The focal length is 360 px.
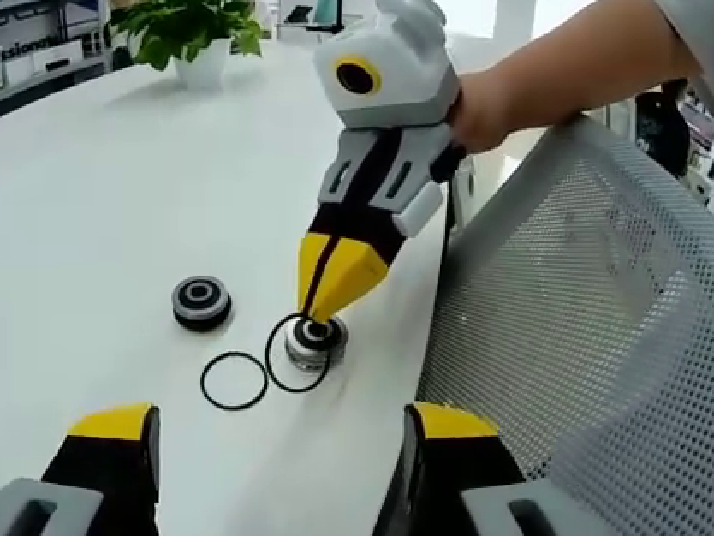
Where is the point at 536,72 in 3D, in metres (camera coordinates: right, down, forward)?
(0.149, -0.147, 0.231)

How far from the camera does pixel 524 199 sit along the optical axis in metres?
0.297

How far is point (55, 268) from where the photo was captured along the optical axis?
0.827ft

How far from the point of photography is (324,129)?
58.6 cm

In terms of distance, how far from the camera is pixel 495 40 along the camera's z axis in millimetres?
4208

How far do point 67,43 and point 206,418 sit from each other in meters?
2.763

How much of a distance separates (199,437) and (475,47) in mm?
5573

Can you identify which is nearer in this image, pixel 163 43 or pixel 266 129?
pixel 266 129

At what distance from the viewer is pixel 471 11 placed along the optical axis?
4.049 meters

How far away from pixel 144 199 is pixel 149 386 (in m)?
0.248

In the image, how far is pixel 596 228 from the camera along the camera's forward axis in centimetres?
21.3

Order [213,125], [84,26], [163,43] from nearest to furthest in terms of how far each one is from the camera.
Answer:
[213,125]
[163,43]
[84,26]

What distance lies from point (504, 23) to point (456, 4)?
743mm

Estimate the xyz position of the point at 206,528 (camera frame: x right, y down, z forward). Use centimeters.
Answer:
(-7.2, 14.1, 14.4)

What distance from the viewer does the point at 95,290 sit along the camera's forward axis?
0.808 feet

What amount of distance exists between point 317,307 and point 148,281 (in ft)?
0.562

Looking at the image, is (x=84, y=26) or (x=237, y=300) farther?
(x=84, y=26)

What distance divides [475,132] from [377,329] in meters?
0.159

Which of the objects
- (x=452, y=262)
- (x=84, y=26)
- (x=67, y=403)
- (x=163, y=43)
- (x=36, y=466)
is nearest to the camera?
(x=36, y=466)

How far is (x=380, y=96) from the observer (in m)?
0.191

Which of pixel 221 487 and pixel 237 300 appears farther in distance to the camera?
pixel 237 300

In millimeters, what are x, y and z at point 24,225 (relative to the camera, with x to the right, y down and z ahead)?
(-379, -43, 286)

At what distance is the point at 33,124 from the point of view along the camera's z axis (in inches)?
21.12
